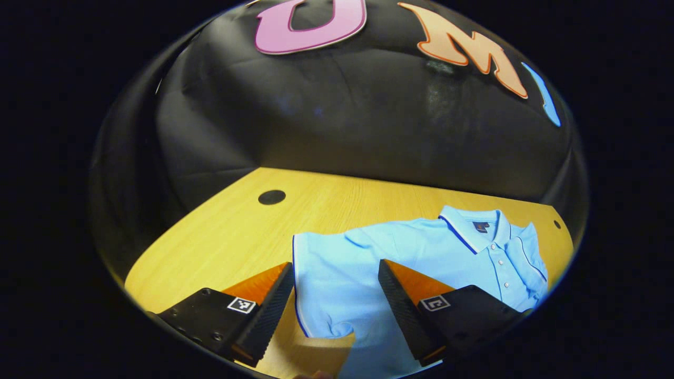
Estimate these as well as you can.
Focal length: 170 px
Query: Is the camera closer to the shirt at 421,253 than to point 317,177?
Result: Yes.
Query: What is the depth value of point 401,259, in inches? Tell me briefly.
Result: Point 401,259 sits 6.5 in from the camera.
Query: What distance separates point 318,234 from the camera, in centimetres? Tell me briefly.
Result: The distance from the camera to point 318,234 is 20.1 cm.
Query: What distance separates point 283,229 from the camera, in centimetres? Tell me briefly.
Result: Point 283,229 lies at roughly 21.1 cm from the camera.
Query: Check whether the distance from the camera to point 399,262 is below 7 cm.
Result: No.
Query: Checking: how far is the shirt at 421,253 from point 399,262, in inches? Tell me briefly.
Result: The distance from the shirt at 421,253 to point 399,262 is 1.2 in.
